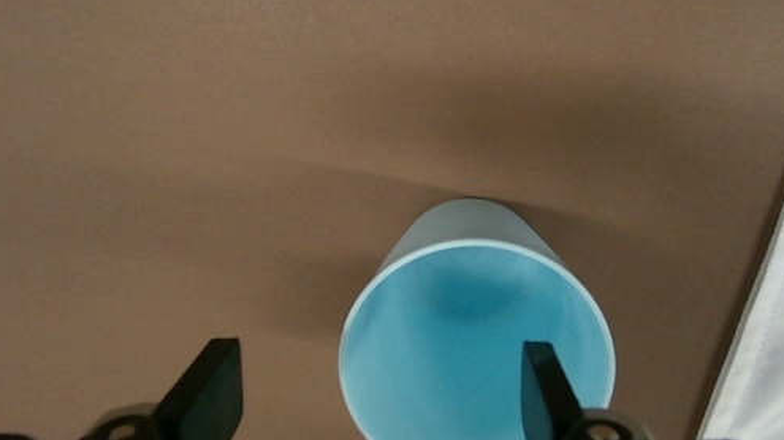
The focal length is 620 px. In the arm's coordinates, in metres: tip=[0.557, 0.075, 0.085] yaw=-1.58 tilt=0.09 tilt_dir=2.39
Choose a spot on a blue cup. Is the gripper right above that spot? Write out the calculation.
Blue cup: at (471, 287)
Going straight down, the gripper lands at: (401, 292)
Gap right in the picture ~ 0.026 m
Gap up in the picture ~ -0.003 m
Picture right, in the arm's axes = (cos(yaw), sin(yaw)) = (cos(-1.58), sin(-1.58)) = (-0.009, -1.000)
Picture up, in the arm's axes = (-sin(yaw), cos(yaw)) = (1.000, -0.009)
Move = gap right * picture right + gap up * picture up = 0.026 * (-0.009, -1.000) + (-0.003) * (1.000, -0.009) = (-0.003, -0.026) m
New position = tip + move = (0.557, 0.075) + (-0.003, -0.026) = (0.554, 0.049) m
Length of the move = sqrt((-0.003)**2 + (-0.026)**2) = 0.026 m
Lined up (within 0.02 m)? 0.026 >= 0.02, so no
